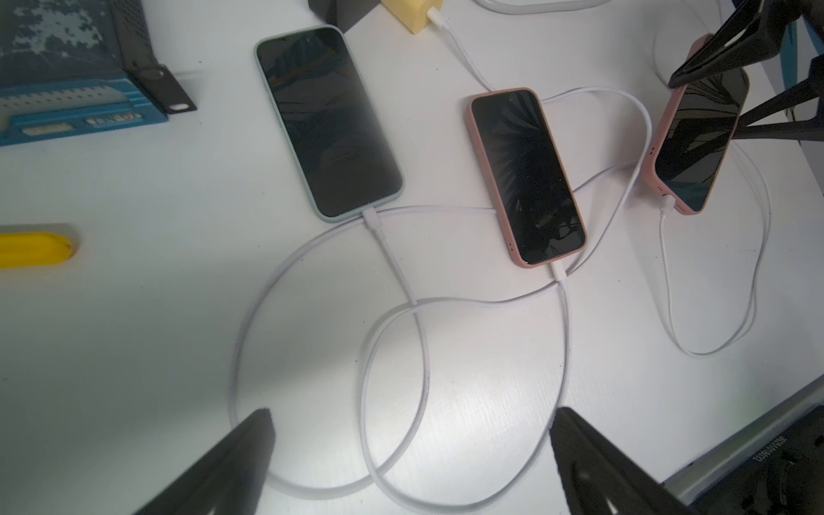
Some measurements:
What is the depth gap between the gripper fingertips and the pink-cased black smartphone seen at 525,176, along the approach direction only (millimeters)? 193
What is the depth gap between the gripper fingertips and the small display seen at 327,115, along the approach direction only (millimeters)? 187
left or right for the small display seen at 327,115 left
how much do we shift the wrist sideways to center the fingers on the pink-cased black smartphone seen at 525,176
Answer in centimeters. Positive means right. +10.0
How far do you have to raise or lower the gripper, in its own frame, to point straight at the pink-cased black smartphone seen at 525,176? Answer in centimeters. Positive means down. -3.2
